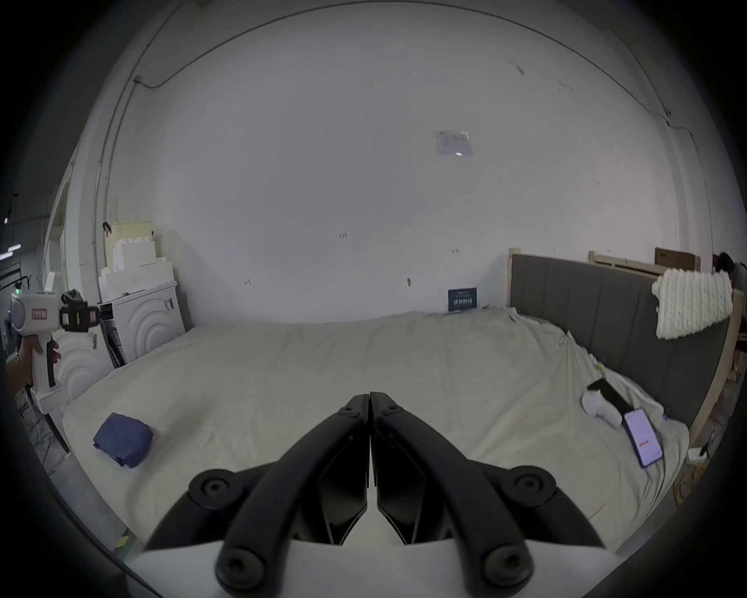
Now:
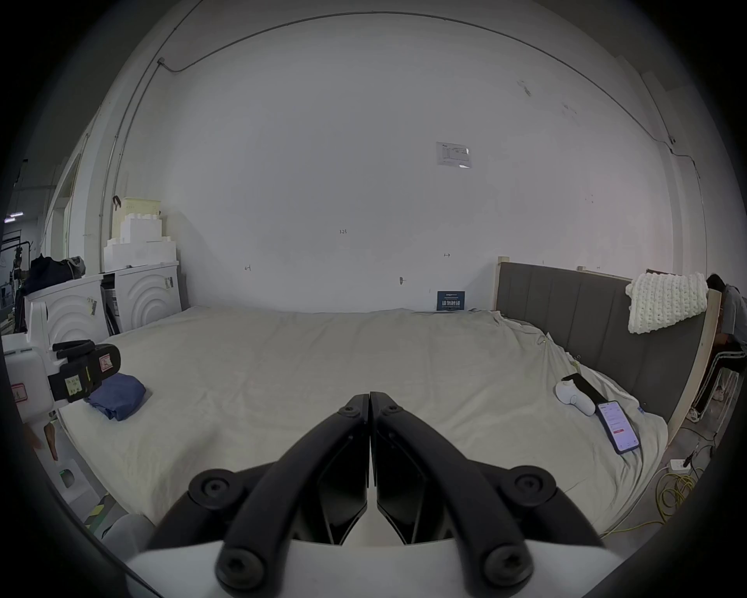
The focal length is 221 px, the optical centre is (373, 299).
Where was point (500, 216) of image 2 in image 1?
[508, 205]
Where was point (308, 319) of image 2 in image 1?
[315, 332]
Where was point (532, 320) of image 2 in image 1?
[550, 317]
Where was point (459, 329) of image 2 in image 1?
[475, 333]
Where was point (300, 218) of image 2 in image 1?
[296, 226]
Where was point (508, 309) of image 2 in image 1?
[523, 305]
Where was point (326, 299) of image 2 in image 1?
[332, 308]
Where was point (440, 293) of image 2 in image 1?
[451, 292]
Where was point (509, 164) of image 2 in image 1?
[512, 149]
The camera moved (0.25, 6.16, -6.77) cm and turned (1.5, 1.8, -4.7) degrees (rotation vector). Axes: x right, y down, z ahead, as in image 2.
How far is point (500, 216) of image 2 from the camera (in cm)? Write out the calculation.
Match in image 1: (508, 205)
Lens distortion: too large to triangulate
Depth by eye ≈ 117.4 cm
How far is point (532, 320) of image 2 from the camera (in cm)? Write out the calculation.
Match in image 1: (550, 317)
Lens distortion: too large to triangulate
Depth by eye ≈ 80.5 cm
